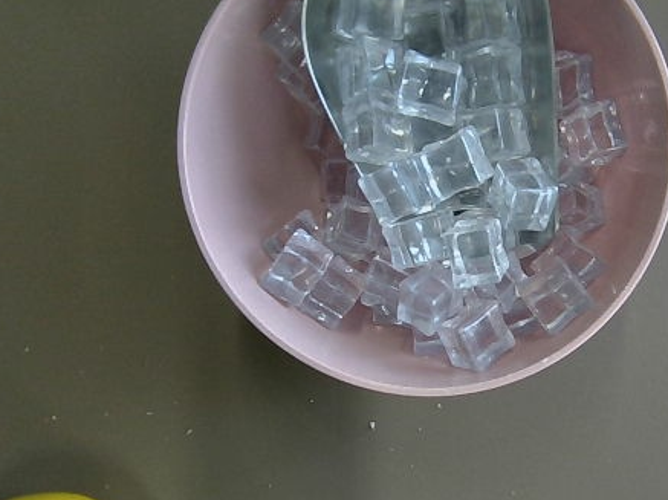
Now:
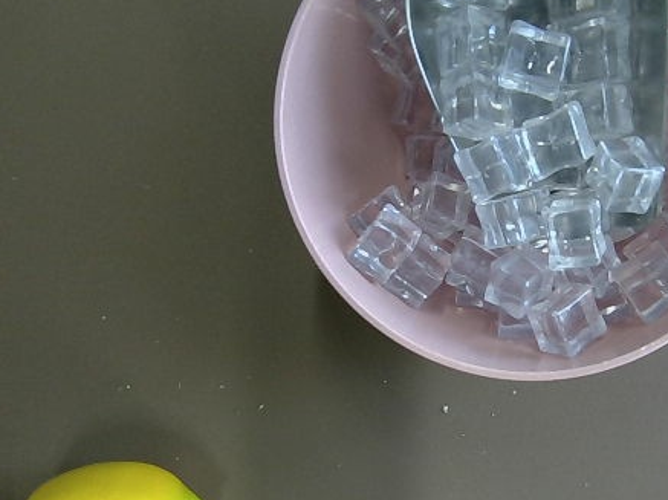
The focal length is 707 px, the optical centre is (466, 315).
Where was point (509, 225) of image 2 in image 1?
[412, 248]
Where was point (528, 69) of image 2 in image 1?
[420, 97]
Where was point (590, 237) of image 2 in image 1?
[491, 256]
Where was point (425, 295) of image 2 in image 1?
[341, 316]
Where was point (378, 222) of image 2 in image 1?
[287, 247]
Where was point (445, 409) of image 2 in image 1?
[372, 425]
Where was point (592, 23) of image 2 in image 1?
[484, 51]
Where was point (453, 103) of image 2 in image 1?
[355, 129]
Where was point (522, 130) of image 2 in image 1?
[421, 155]
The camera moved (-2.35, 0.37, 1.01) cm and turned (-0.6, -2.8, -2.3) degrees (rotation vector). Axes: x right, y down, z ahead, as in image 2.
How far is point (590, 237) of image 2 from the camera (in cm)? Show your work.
In image 1: (491, 256)
Lens distortion: small
Corrected for the turn = (491, 256) rotated by (0.6, 2.8, 2.3) degrees = (528, 250)
Disparity in x = 528 - 590 = -62 px
Pixels from centre = 528 - 466 = 62 px
Depth = (focal length · move right - pixels from centre · move ahead) / disparity = (707 · (-2.35) - 62 · 1.01) / (-62) = (-1661.45 - 62.62) / (-62) = -1724.07 / (-62) = 27.8 cm
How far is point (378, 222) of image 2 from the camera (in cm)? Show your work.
In image 1: (287, 247)
Lens distortion: small
Corrected for the turn = (287, 247) rotated by (0.6, 2.8, 2.3) degrees = (326, 234)
Disparity in x = 326 - 378 = -52 px
Pixels from centre = 326 - 466 = -140 px
Depth = (focal length · move right - pixels from centre · move ahead) / disparity = (707 · (-2.35) - (-140) · 1.01) / (-52) = (-1661.45 - (-141.4)) / (-52) = -1520.05 / (-52) = 29.2 cm
